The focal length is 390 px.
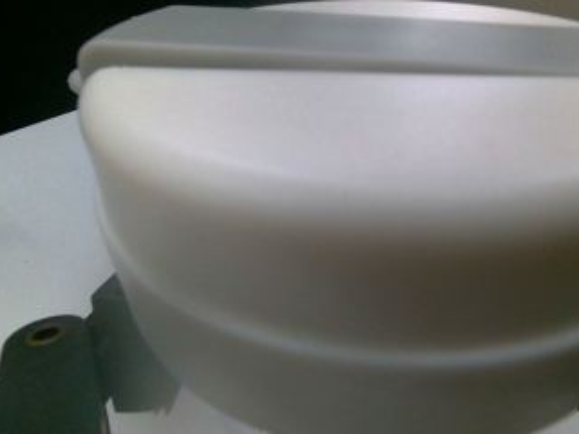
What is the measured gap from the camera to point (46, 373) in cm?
5.8

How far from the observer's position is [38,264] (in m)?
0.227

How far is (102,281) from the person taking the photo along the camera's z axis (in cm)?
21.4

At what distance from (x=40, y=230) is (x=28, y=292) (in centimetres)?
5.4

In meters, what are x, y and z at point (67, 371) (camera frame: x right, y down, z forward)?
(-0.031, 0.022, 0.058)

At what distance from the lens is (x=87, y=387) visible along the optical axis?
55 millimetres

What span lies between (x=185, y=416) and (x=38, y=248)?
151 mm

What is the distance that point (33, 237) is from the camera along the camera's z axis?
247mm

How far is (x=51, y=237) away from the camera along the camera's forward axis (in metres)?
0.245

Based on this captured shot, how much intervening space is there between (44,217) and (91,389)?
247 millimetres

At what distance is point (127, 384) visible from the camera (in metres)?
0.076

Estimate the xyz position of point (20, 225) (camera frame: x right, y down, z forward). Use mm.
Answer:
(-168, 5, 258)

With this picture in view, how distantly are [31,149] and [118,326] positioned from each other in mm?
340

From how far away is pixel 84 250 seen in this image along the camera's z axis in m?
0.235

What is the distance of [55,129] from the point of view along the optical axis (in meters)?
0.381

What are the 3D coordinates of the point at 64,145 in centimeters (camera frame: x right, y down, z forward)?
(-19.3, -6.2, 35.2)
